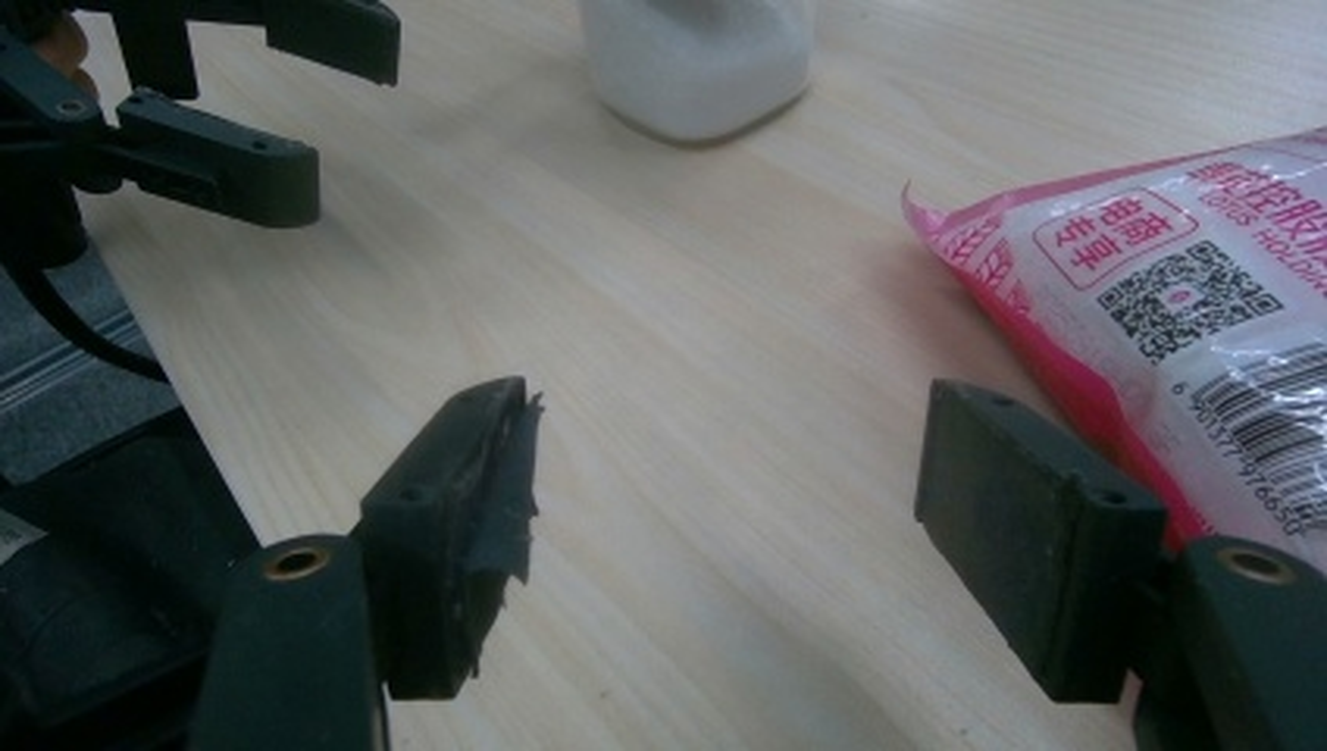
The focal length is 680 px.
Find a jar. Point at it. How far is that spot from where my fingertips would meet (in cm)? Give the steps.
Where the fingertips would meet: pixel (715, 428), depth ≈ 11.2 cm
Jar: pixel (699, 64), depth ≈ 22.5 cm
Forward = object depth - fingertip depth = 22.5 - 11.2 = 11.3 cm
Right of the fingertips ≈ 0.4 cm
Down from the fingertips ≈ -11.3 cm
Total distance = √(forward² + right² + down²) = √(11.3² + 0.4² + (-11.3)²) = 16.0 cm
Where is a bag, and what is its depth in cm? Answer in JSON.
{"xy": [1162, 298], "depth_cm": 12.6}
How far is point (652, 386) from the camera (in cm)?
18.4
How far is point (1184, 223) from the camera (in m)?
0.135
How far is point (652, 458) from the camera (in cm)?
17.0
